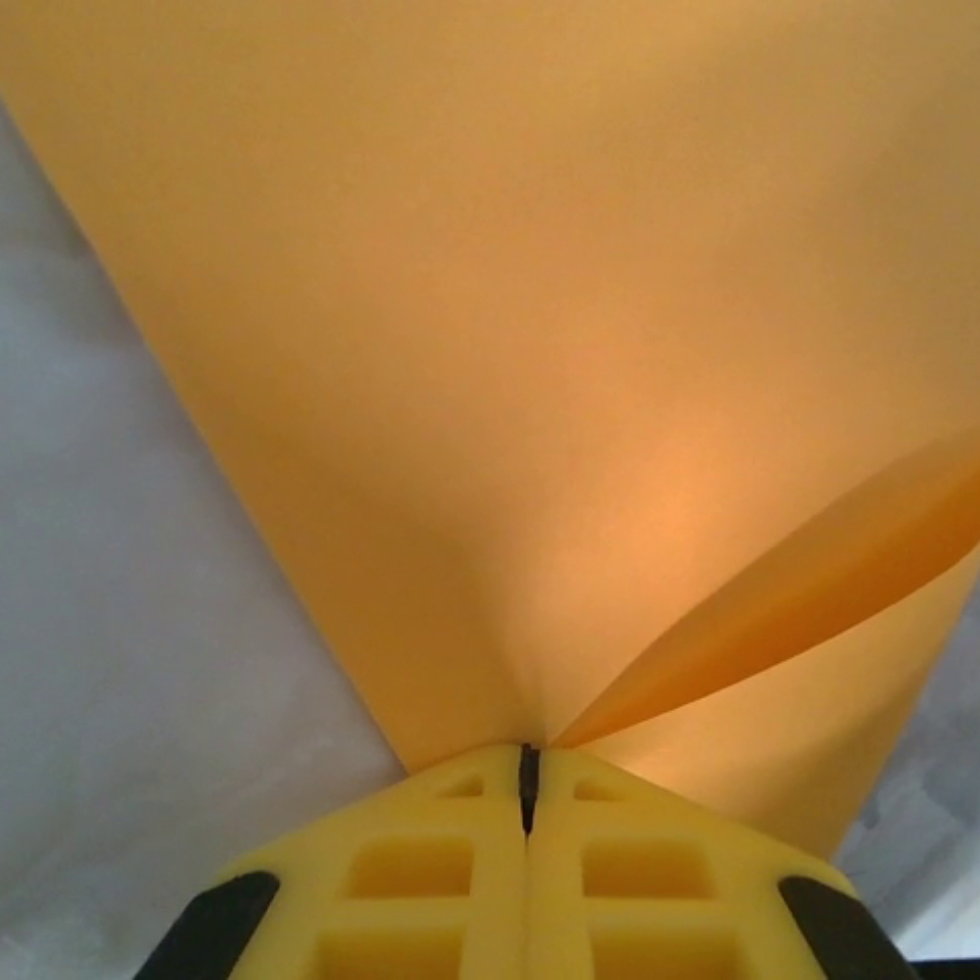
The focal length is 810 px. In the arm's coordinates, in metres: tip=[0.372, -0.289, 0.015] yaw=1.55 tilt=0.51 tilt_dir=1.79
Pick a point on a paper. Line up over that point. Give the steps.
Paper: at (601, 337)
Going straight down, the gripper lands at: (525, 786)
Offset right in the image ≈ 0.007 m
Offset up in the image ≈ 0.052 m
Image right, in the arm's axes = (cos(yaw), sin(yaw)) = (cos(1.55), sin(1.55)) = (0.021, 1.000)
Image up, in the arm's axes = (-sin(yaw), cos(yaw)) = (-1.000, 0.021)
Move = offset right × image right + offset up × image up = 0.007 × (0.021, 1.000) + 0.052 × (-1.000, 0.021) = (-0.052, 0.008) m
New position = tip + move = (0.372, -0.289) + (-0.052, 0.008) = (0.320, -0.281) m
Distance to move = √((-0.052)² + 0.008²) = 0.053 m
Lined up before the move (within 0.02 m)? 0.053 ≥ 0.02, so no
